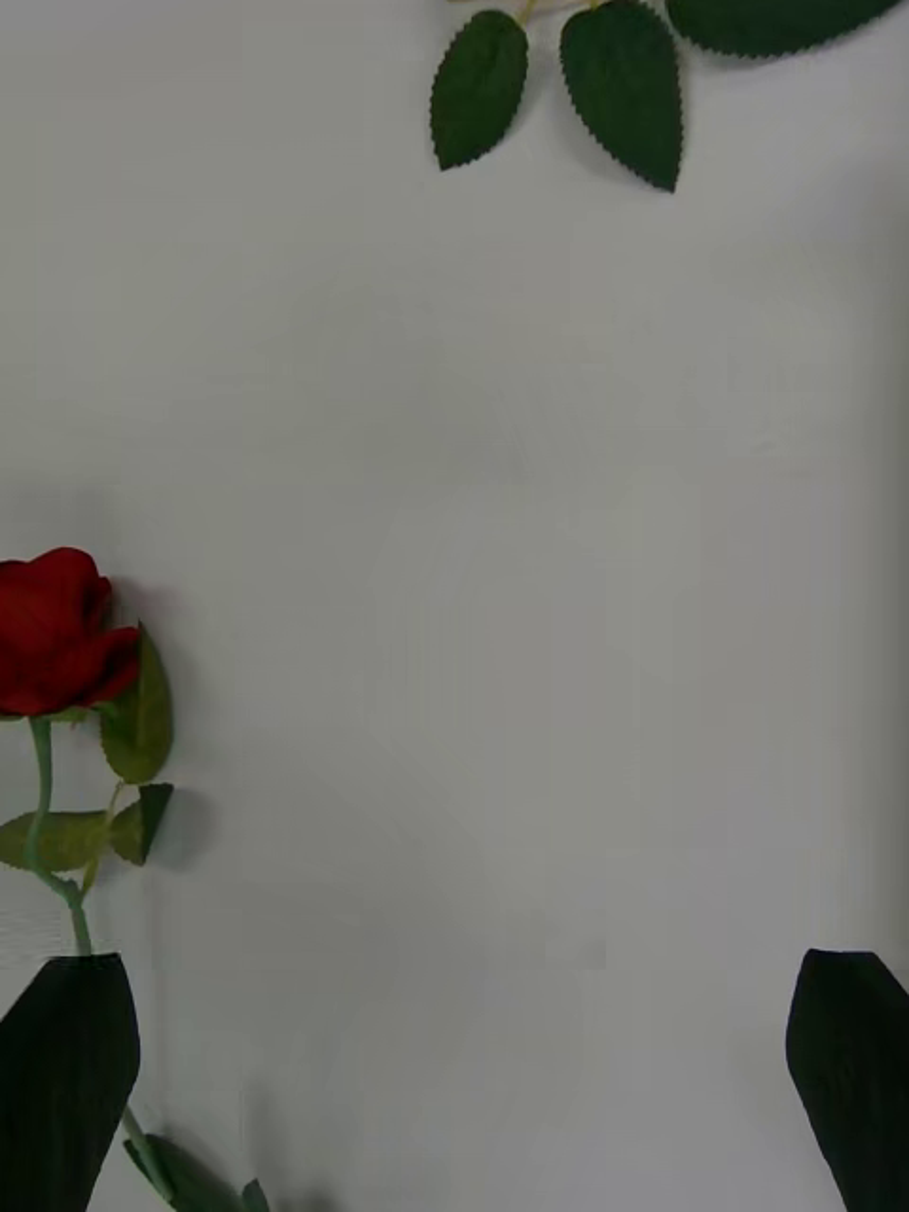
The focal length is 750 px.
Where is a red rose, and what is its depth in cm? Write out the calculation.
Position in the image: (55, 637)
Edges: (69, 550), (69, 707)
Span in the image = 707 - 550 = 157 px
Actual span: about 6.3 cm
Depth = focal length * actual span / span in the image = 750 * 6.3 / 157 = 30.1 cm
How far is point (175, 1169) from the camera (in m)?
0.350
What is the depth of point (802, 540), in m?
0.220
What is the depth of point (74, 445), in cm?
35.0
